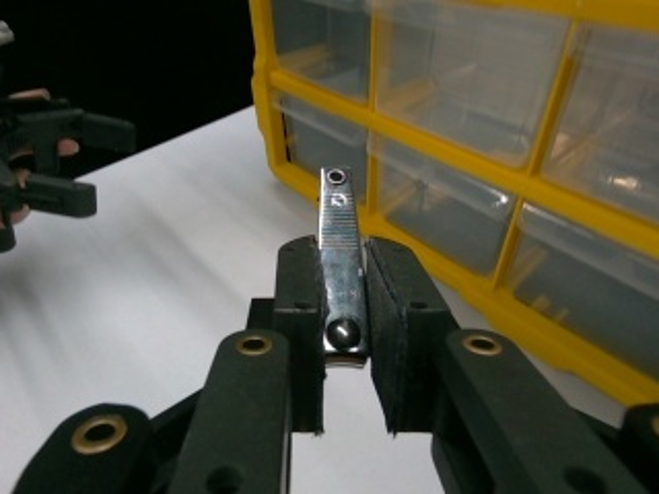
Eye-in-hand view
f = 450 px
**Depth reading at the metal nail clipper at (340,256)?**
111 mm.

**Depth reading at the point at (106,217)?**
443 mm.

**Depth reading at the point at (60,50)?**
1120 mm.

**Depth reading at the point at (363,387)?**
293 mm.

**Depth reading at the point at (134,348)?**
322 mm.

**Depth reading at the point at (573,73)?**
216 mm.

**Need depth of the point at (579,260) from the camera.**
263 mm.

